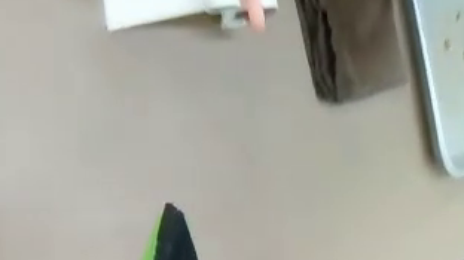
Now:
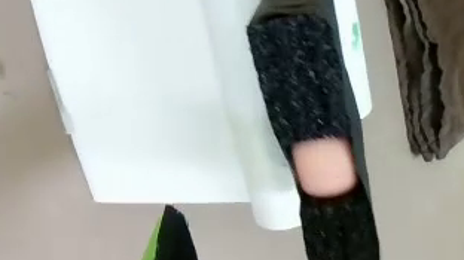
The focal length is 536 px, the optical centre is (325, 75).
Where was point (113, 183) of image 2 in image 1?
[123, 13]
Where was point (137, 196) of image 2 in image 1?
[137, 19]
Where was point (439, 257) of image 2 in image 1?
[349, 198]
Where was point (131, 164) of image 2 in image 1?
out of view
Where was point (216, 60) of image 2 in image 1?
out of view
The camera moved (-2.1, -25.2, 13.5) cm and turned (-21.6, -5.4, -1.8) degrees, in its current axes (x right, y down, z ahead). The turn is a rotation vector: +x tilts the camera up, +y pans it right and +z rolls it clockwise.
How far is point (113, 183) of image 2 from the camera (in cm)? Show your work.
Match in image 1: (123, 13)
Lens distortion: too large to triangulate
Estimated depth: about 23.4 cm
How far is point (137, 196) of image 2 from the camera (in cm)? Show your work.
Match in image 1: (137, 19)
Lens distortion: too large to triangulate
Estimated depth: about 23.4 cm
